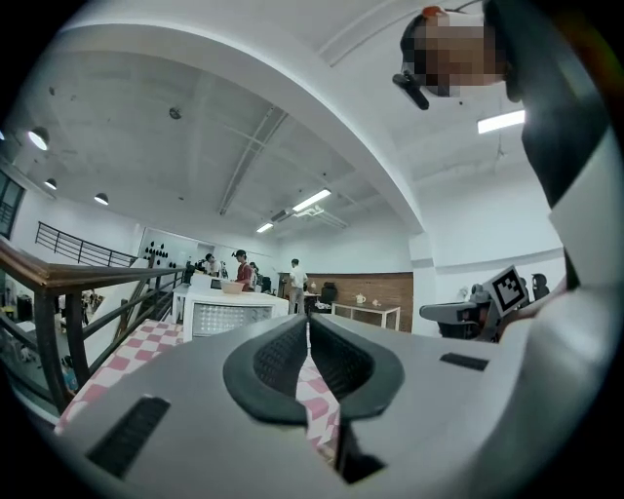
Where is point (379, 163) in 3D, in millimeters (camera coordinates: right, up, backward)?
(630, 741, -1147)

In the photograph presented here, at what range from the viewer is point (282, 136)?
87.40 inches

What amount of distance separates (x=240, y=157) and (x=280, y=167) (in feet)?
3.062

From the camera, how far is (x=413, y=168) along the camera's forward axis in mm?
2416

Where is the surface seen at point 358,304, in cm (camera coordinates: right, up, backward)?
(98.1, -118.7, -276.0)

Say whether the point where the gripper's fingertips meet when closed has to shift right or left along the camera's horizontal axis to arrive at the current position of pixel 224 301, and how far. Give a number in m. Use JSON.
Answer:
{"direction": "left", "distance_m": 0.317}

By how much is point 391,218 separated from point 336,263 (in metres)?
1.929

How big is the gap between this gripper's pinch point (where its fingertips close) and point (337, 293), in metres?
4.179

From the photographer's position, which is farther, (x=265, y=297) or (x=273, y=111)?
(x=273, y=111)

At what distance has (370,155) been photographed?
42.48 inches

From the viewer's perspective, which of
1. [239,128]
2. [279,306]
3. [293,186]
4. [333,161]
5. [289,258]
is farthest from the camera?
[289,258]

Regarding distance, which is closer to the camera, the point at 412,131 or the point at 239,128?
the point at 412,131

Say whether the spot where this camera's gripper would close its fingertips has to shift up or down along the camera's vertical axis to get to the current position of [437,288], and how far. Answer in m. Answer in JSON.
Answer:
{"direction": "down", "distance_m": 0.757}

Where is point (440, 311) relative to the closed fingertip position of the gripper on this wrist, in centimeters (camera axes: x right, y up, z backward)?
(22.2, -6.3, -8.6)

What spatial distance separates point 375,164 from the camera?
116.3 cm

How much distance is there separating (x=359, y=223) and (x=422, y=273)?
2.058 meters

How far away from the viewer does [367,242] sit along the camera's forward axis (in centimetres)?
362.9

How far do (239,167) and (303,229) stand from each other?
337.6 cm

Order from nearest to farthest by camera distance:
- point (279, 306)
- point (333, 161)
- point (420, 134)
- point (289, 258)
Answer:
1. point (279, 306)
2. point (420, 134)
3. point (333, 161)
4. point (289, 258)

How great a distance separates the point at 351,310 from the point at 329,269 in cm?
140.4

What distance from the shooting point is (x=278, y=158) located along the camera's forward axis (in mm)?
2787

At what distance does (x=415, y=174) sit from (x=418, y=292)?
7.854 feet

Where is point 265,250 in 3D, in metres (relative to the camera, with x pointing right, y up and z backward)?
(-1.934, -0.236, -6.348)

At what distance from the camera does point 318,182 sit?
341.4cm

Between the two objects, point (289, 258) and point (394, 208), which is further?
point (289, 258)

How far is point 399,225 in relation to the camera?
3.049 m

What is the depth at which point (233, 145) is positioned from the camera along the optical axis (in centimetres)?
248.7
